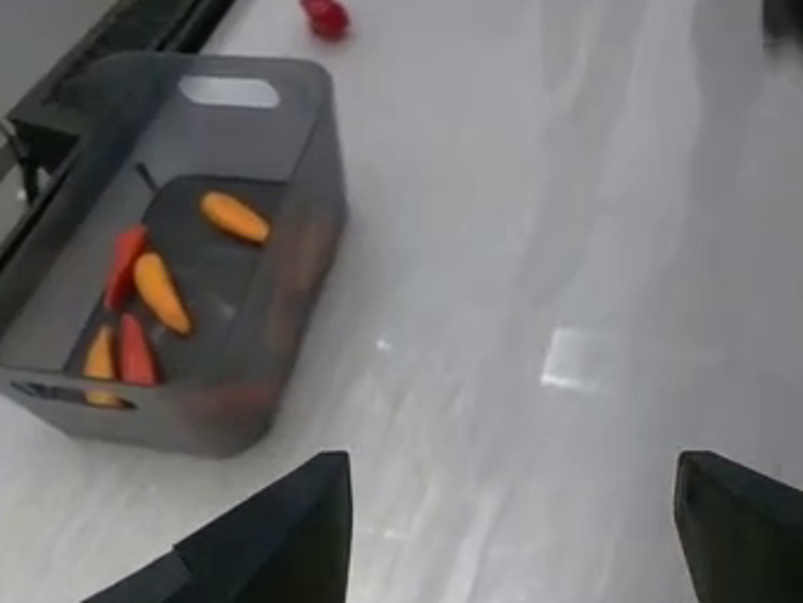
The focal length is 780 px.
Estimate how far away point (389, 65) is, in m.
0.51
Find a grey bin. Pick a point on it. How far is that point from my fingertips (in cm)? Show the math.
Where the fingertips would meet: at (516, 500), depth ≈ 11.0 cm
Grey bin: at (225, 122), depth ≈ 43.1 cm
Ahead = object depth - fingertip depth = 43.1 - 11.0 = 32.1 cm
Right of the fingertips ≈ -13.3 cm
Down from the fingertips ≈ -15.5 cm
Straight-line distance = √(ahead² + right² + down²) = √(32.1² + (-13.3)² + (-15.5)²) = 38.0 cm
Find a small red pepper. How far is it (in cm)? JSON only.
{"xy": [134, 237], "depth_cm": 43.0}
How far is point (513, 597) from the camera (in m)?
0.32
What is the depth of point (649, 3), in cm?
51.6
